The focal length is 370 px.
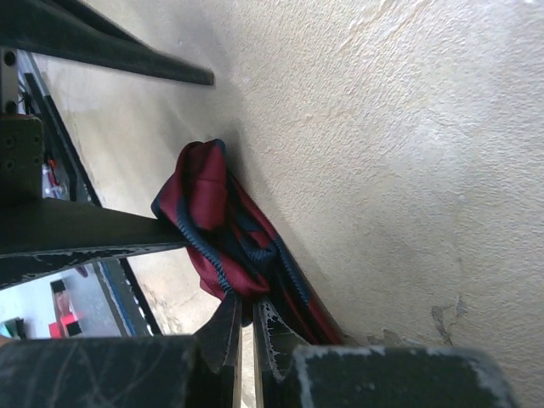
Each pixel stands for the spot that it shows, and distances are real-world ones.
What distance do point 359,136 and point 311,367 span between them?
0.081 m

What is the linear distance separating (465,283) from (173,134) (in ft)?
0.520

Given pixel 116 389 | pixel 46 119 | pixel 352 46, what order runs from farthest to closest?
pixel 46 119 → pixel 352 46 → pixel 116 389

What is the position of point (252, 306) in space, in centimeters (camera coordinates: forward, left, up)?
(13.9, 0.8, -3.9)

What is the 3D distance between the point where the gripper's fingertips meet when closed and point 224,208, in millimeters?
37

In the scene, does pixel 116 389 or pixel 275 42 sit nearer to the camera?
pixel 116 389

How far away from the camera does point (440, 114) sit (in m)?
0.086

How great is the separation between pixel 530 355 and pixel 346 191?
60 millimetres

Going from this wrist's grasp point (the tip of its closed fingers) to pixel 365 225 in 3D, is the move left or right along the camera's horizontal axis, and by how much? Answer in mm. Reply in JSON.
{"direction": "right", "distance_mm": 37}

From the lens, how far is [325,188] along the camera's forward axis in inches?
4.76

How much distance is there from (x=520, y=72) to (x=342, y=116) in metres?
0.045

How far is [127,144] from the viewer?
26.2 cm

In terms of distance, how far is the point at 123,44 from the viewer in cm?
11.8

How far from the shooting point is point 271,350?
0.083m

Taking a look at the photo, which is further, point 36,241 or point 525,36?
point 36,241

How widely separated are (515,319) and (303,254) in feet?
0.228

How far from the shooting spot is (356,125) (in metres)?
0.105

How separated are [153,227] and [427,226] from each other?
110 mm

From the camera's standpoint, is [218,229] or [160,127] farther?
[160,127]

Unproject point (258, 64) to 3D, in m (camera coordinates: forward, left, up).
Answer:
(0.131, 0.005, 0.049)

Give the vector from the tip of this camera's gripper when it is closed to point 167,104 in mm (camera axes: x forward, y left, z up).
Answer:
(51, 47, 91)

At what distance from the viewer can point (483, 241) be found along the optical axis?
86mm

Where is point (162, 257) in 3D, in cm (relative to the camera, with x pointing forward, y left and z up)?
(26.7, 8.0, -4.0)

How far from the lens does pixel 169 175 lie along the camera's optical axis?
0.218 metres

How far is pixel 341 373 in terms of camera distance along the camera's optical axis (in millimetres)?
32

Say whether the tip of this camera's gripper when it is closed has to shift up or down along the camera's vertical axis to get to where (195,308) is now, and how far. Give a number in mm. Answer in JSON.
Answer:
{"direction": "down", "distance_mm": 31}

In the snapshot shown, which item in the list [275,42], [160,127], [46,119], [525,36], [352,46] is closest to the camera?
[525,36]
